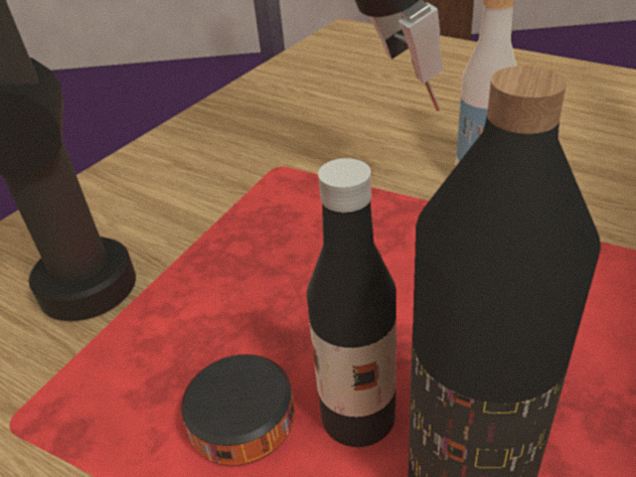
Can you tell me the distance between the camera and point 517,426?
1.060ft

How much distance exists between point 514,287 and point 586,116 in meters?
0.677

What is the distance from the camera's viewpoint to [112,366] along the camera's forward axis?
1.822ft

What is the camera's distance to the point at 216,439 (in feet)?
1.472

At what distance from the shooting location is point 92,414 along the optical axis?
0.516 m

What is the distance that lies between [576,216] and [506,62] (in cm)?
40.0

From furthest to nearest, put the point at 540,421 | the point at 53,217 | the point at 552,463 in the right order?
the point at 53,217 > the point at 552,463 > the point at 540,421

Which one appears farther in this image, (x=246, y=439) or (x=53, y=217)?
(x=53, y=217)

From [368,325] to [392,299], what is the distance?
0.077 ft

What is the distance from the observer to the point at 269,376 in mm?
487

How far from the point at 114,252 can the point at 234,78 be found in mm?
2147

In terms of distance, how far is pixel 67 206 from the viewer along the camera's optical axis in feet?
1.807

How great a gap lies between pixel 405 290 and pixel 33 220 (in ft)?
1.128

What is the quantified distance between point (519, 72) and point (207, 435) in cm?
33.4

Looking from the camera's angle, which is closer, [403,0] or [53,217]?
[403,0]

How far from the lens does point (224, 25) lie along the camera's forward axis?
9.082 ft

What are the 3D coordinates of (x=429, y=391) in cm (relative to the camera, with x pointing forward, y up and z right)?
(33.5, -8.4, 6.2)

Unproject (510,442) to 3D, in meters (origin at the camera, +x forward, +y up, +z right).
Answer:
(0.332, -0.112, 0.106)

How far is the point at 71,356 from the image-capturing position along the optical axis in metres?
0.569

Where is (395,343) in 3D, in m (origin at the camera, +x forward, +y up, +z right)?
(0.425, -0.073, 0.054)

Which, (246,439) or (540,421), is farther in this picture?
(246,439)

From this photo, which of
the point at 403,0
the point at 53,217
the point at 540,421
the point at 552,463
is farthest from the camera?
the point at 53,217

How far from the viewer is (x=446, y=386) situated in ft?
1.045
